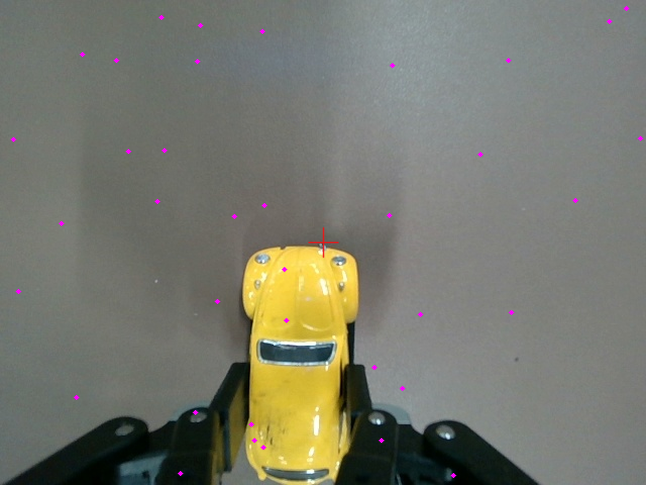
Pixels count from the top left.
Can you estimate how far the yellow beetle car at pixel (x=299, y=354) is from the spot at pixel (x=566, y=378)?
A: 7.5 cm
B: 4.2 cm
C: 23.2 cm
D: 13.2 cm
D
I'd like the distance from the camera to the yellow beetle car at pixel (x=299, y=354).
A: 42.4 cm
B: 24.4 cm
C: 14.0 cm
C
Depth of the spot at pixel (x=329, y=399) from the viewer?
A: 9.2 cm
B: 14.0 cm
B
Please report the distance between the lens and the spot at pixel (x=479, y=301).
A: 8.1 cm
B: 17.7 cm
B
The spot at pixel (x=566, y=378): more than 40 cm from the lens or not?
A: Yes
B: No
B
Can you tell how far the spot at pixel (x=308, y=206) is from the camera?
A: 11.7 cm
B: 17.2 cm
B
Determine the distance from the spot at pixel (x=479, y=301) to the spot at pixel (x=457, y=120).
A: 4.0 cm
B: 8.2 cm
B
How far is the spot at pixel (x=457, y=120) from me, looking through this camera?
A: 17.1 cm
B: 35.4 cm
A
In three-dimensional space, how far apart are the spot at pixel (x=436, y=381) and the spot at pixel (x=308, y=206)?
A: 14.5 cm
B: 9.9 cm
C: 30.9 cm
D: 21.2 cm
B
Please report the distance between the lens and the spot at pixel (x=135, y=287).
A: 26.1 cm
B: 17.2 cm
B
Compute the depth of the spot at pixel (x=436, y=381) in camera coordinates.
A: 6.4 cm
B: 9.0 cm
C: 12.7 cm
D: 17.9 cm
D
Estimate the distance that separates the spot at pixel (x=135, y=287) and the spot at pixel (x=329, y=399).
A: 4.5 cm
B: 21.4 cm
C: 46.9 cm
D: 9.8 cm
D
